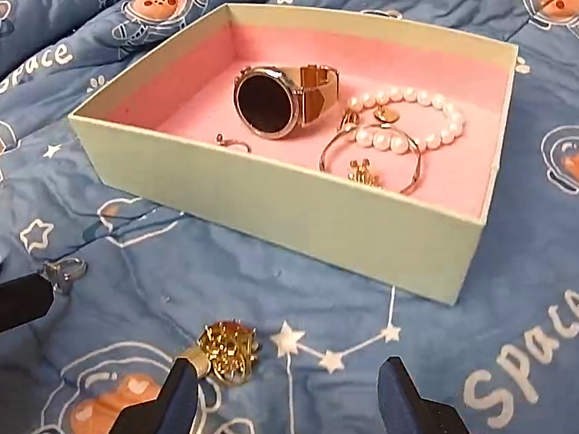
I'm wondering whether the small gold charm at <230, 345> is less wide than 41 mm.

yes

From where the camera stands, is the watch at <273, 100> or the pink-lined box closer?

the pink-lined box

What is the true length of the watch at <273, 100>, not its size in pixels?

58 mm

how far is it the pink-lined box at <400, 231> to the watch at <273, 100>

116 mm

